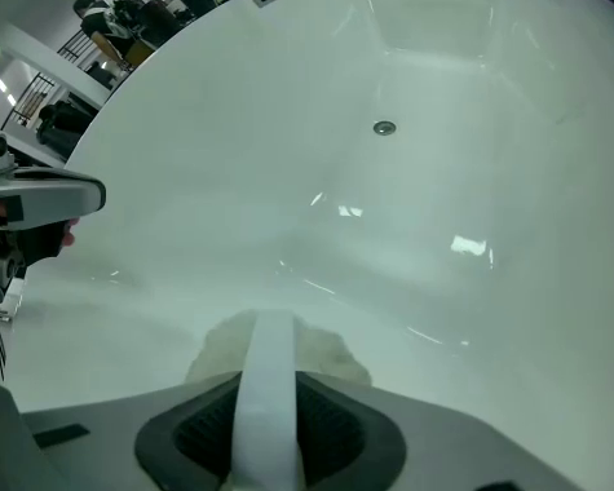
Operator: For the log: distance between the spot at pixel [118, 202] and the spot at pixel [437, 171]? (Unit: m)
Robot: 0.641 meters
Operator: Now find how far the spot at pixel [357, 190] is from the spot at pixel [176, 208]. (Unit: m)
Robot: 0.403 meters
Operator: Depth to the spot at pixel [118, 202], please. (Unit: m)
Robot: 0.226 meters
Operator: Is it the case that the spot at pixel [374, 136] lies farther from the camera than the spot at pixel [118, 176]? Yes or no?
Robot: yes
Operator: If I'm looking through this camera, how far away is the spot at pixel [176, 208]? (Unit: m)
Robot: 0.306 meters
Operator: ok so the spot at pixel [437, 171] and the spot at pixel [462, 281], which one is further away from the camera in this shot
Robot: the spot at pixel [437, 171]
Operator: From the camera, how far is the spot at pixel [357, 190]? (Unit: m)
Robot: 0.487 meters
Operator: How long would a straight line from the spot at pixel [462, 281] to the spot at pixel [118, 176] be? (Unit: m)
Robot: 0.606 meters
